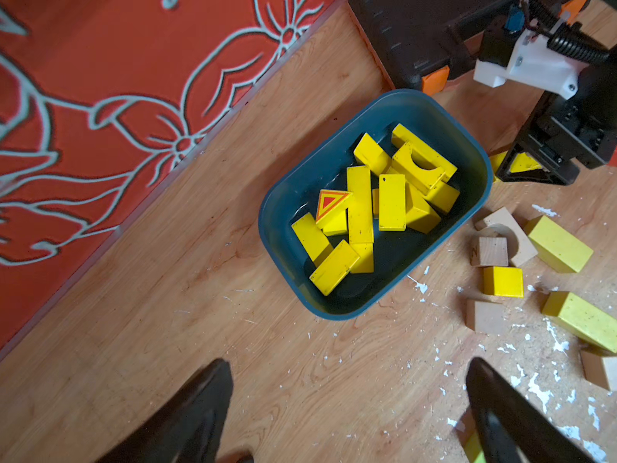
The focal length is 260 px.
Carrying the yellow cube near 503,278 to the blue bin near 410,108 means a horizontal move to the left in the frame.
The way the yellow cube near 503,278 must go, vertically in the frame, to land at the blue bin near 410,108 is up.
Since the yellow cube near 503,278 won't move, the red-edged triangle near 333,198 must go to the right in the image to meet it.
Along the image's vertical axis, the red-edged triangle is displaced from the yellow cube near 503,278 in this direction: up.
